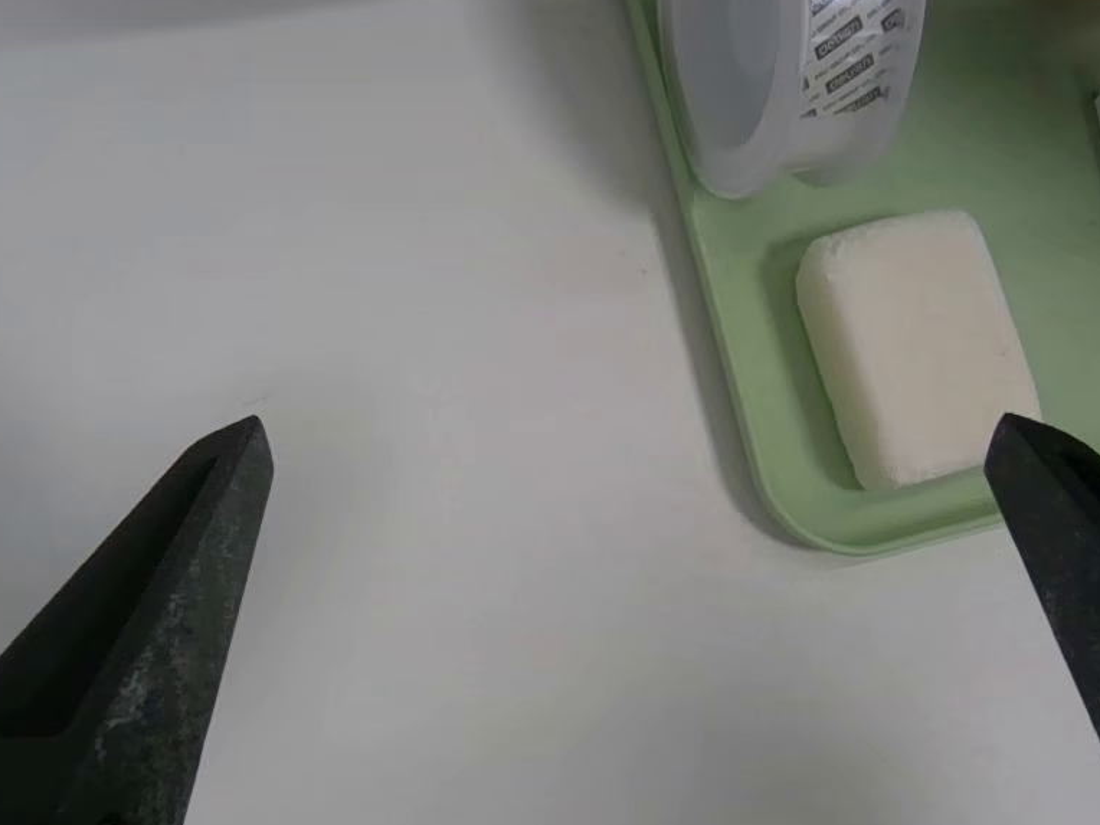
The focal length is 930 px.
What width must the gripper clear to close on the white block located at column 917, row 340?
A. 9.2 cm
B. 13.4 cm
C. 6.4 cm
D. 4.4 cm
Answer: C
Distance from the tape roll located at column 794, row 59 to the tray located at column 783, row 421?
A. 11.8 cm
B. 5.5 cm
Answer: A
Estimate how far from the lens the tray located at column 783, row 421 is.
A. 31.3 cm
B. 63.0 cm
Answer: A
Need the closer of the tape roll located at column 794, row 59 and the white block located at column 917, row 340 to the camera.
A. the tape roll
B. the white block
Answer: A
